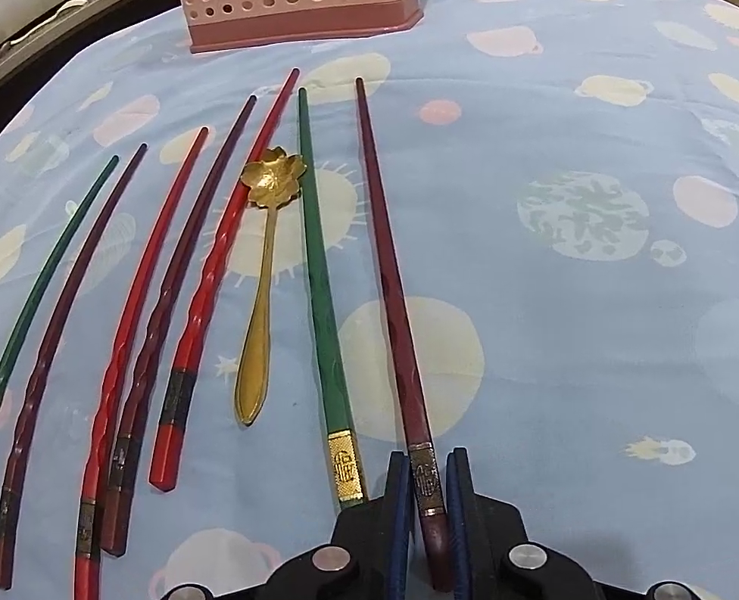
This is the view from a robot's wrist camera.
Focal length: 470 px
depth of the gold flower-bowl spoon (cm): 17
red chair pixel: Not visible.
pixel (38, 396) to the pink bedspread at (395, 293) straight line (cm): Not in frame.
